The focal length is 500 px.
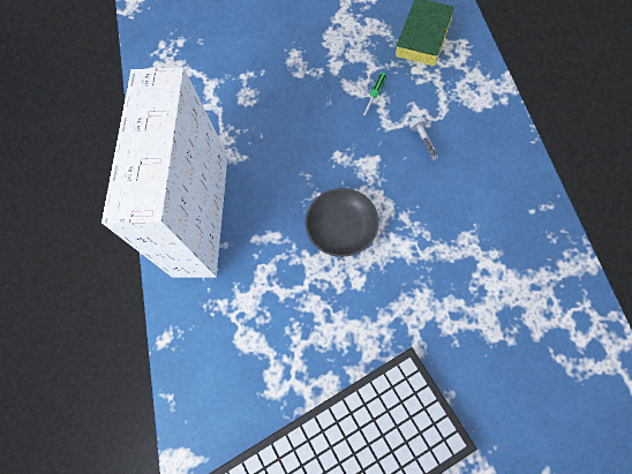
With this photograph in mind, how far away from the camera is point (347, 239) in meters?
0.679

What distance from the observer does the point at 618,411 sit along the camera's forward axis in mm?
589

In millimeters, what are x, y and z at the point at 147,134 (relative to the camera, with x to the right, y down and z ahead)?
(-176, -108, 523)

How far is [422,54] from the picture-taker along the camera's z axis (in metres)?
0.751

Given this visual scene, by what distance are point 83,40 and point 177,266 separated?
1.598 meters

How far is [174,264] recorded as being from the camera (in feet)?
2.053

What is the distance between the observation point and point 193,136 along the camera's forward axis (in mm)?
581

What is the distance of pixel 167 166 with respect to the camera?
1.666ft

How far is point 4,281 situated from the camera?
1.551m

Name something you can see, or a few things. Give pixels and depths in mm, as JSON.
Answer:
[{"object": "keyboard", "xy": [333, 466], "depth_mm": 580}, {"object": "bolt", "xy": [420, 128], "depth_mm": 713}, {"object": "bowl", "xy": [341, 222], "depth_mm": 688}, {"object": "box", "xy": [167, 175], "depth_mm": 504}]

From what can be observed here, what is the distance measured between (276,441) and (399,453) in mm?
140

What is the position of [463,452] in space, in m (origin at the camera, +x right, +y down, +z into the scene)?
(0.164, 0.239, 0.574)

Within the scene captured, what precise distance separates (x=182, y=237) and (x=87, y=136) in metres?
1.366

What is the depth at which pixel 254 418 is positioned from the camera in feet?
2.025
